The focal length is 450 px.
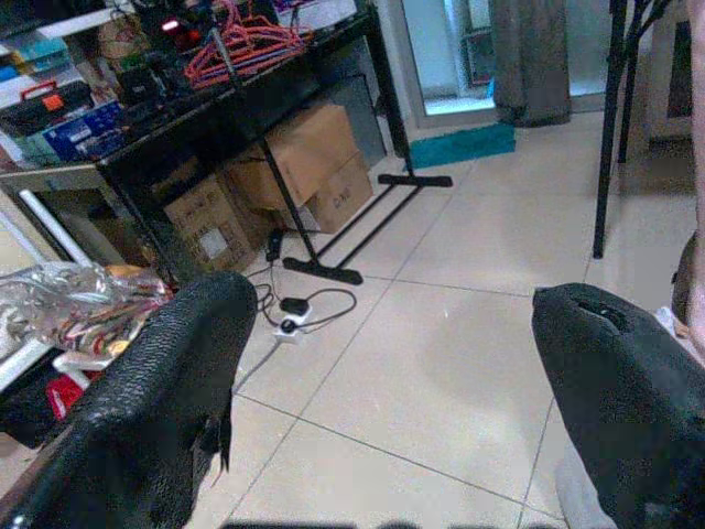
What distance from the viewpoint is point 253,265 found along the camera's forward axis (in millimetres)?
1685

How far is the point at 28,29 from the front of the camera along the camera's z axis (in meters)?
1.21

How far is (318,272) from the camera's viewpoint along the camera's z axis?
1509 mm

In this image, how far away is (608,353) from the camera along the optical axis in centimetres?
7.6

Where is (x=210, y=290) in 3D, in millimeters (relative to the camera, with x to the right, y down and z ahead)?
(-26, 4, 77)

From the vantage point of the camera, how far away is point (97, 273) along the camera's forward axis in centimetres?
105.8

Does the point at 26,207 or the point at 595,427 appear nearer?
the point at 595,427

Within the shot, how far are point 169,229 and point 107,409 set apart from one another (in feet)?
3.88

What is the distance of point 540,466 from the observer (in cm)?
85.3

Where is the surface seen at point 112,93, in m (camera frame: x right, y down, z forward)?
(-0.861, -0.591, 1.530)

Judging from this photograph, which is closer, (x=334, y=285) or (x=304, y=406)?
(x=304, y=406)

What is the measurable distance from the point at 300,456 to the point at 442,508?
333mm

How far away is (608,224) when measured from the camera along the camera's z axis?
131.7 cm

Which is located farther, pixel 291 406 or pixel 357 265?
pixel 357 265

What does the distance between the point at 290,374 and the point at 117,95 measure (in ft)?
3.73

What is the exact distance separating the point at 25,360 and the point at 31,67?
0.83 m

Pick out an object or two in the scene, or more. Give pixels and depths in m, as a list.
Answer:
- dark metal rack (223,92): 1.214 m

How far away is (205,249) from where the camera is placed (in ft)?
5.02
